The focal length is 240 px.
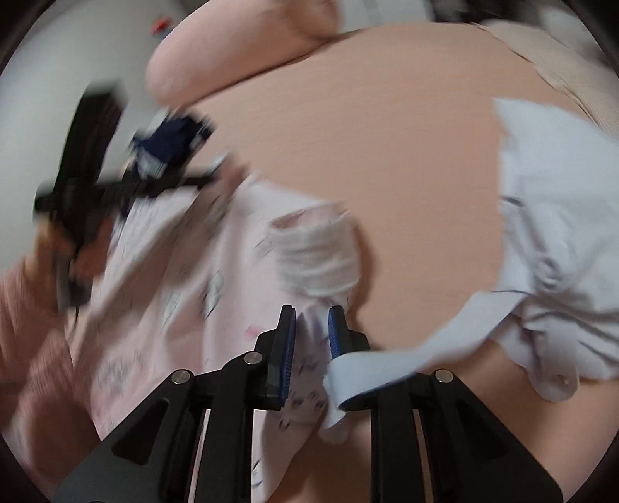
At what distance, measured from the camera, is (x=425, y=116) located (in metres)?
0.222

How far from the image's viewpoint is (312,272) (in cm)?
13.4

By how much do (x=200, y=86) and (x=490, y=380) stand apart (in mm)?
986

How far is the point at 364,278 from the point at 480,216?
101 mm

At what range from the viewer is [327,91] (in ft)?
1.161

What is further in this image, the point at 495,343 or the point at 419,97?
the point at 419,97

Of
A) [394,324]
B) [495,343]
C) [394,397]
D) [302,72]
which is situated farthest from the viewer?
[302,72]

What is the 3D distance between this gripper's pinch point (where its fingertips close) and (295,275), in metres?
0.026

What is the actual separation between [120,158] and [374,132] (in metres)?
2.494

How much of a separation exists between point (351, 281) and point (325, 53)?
0.769 m

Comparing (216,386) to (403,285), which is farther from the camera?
(403,285)

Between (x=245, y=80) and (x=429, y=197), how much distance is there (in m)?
0.797

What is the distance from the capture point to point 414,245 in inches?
6.09

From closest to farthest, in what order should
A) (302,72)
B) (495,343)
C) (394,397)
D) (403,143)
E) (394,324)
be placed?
(394,397) < (495,343) < (394,324) < (403,143) < (302,72)

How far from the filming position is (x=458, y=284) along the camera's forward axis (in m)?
0.128

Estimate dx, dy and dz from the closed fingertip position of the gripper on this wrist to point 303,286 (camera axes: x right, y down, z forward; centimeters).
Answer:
(-0.4, -1.7, 0.8)

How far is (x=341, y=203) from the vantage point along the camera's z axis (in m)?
0.201

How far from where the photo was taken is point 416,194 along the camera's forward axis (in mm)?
175

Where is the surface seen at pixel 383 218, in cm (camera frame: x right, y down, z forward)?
(5.8, -2.6, 17.6)

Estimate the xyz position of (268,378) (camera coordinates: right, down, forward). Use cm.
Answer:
(-1.3, 4.2, 7.2)

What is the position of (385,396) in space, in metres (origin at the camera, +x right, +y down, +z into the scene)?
(0.023, 0.043, 0.060)

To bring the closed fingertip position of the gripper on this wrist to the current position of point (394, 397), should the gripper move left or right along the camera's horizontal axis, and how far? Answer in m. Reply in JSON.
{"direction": "right", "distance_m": 0.025}

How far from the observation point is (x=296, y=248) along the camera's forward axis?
0.437 feet

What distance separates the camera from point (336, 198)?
0.207m

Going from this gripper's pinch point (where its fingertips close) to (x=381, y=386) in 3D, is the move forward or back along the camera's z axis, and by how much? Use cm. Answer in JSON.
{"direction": "back", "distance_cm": 6.4}

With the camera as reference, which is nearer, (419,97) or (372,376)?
(372,376)
